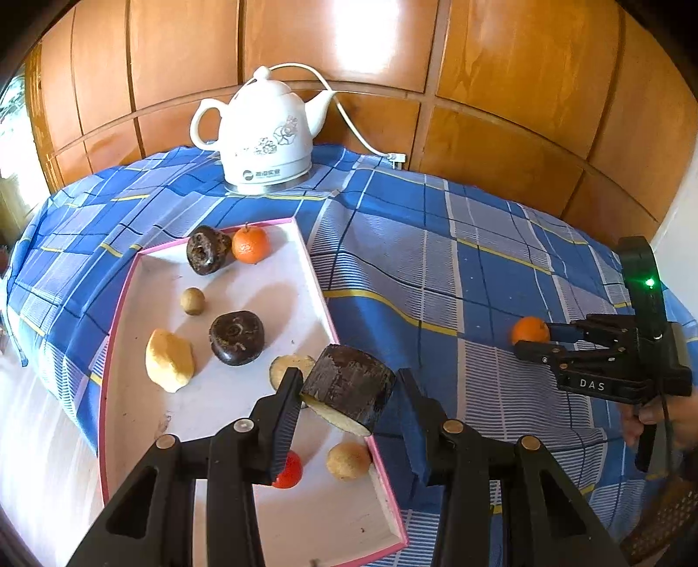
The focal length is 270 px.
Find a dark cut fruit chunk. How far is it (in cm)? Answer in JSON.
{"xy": [347, 386], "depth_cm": 9.5}
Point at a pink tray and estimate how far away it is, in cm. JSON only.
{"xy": [131, 279], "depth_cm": 20.9}
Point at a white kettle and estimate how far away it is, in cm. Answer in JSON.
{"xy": [266, 135], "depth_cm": 30.2}
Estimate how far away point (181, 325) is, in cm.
20.8
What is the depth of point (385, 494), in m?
0.123
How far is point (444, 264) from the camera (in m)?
0.295
